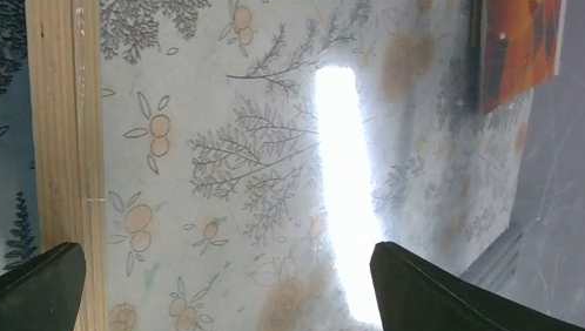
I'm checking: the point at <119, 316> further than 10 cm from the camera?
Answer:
Yes.
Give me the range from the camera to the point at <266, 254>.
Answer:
It's roughly 26.3 cm from the lens.
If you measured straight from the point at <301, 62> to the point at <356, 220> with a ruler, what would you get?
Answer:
I'd say 12.6 cm.
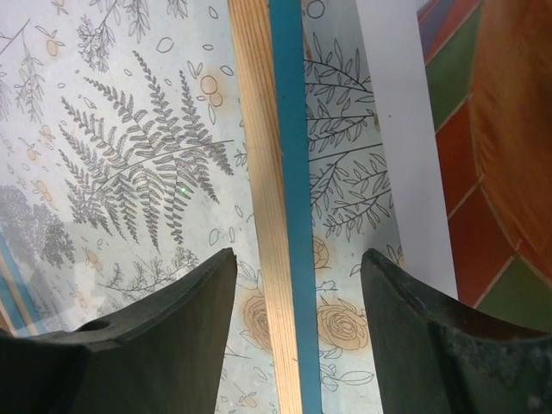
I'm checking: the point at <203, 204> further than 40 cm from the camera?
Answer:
No.
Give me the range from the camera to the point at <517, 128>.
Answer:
It's roughly 10.0 cm from the lens.
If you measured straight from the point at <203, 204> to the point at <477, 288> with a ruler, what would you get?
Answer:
I'd say 12.7 cm.
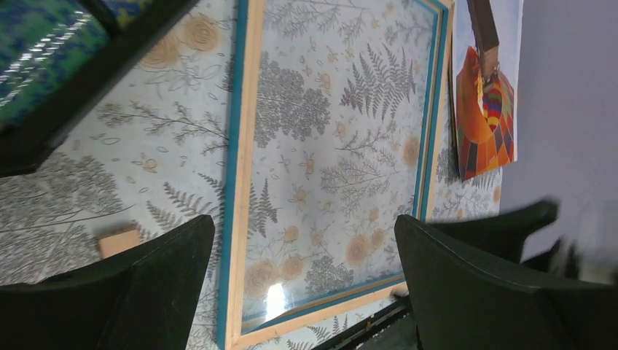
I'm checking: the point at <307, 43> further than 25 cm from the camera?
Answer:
Yes.
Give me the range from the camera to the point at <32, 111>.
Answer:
It's roughly 15.9 cm from the lens.
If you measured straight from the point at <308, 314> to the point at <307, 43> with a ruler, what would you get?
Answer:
I'd say 30.4 cm.
